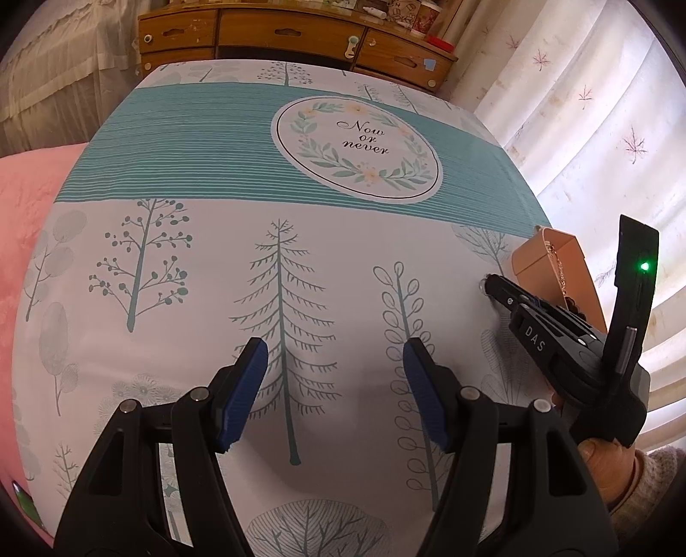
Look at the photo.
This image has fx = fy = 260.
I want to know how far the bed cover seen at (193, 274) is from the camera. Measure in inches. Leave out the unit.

6.1

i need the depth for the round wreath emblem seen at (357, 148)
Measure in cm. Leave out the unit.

26.1

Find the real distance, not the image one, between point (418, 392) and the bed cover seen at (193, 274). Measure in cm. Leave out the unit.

14.8

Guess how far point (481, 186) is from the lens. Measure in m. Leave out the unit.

0.304

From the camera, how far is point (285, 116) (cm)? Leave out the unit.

26.1

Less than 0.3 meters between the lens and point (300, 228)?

yes

